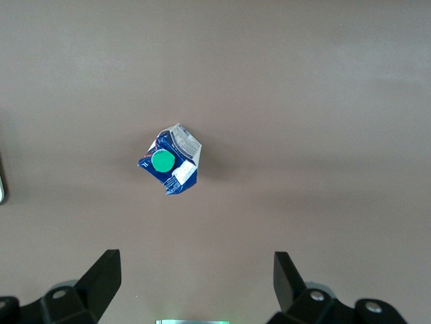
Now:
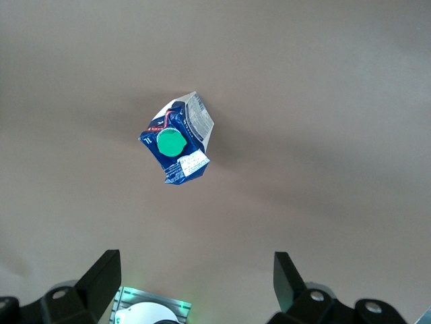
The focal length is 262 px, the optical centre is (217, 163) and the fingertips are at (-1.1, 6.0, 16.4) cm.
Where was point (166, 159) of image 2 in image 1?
[163, 175]
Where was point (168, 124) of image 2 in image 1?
[157, 148]
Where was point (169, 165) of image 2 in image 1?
[166, 179]
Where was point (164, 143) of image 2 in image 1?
[158, 162]
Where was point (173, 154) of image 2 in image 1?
[167, 169]
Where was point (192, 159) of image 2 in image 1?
[183, 170]
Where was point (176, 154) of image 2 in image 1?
[169, 168]
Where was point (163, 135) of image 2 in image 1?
[155, 156]
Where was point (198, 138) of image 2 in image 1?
[187, 156]
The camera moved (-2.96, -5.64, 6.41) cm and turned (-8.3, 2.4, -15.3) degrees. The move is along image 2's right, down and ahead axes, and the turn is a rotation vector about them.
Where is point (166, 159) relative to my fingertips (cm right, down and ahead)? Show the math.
Same point in image 1: (163, 175)
Lens distortion: small
Corrected for the turn = (163, 175) rotated by (8.3, -2.4, 15.3) degrees = (155, 121)
Disparity in y = 121 − 159 = -38 px
Pixels from centre = 121 − 163 = -42 px
Depth = (focal length × move down − pixels from centre × move ahead) ÷ disparity = (262 × (-5.64) − (-42) × 6.41) ÷ (-38) = (-1477.68 − (-269.22)) ÷ (-38) = -1208.46 ÷ (-38) = 31.8 cm
Right of the camera = (x − centre x) × depth ÷ focal length = (166 − 217) × 31.8 ÷ 262 = -6.2 cm
Down from the camera = (y − centre y) × depth ÷ focal length = (159 − 163) × 31.8 ÷ 262 = -0.5 cm
From the fingertips = (right, down, depth) − fingertips = (-6.2, -0.5, 31.8) − (-1.1, 6.0, 16.4) = (-5.1, -6.5, 15.4) cm
Between the fingers? no
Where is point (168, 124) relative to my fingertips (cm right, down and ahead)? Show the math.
Same point in image 1: (157, 148)
Lens distortion: small
Corrected for the turn = (157, 148) rotated by (8.3, -2.4, 15.3) degrees = (155, 92)
Disparity in y = 92 − 124 = -32 px
Pixels from centre = 92 − 163 = -71 px
Depth = (focal length × move down − pixels from centre × move ahead) ÷ disparity = (262 × (-5.64) − (-71) × 6.41) ÷ (-32) = (-1477.68 − (-455.11)) ÷ (-32) = -1022.57 ÷ (-32) = 32.0 cm
Right of the camera = (x − centre x) × depth ÷ focal length = (168 − 217) × 32.0 ÷ 262 = -6.0 cm
Down from the camera = (y − centre y) × depth ÷ focal length = (124 − 163) × 32.0 ÷ 262 = -4.8 cm
From the fingertips = (right, down, depth) − fingertips = (-6.0, -4.8, 32.0) − (-1.1, 6.0, 16.4) = (-4.9, -10.8, 15.6) cm
Between the fingers? no
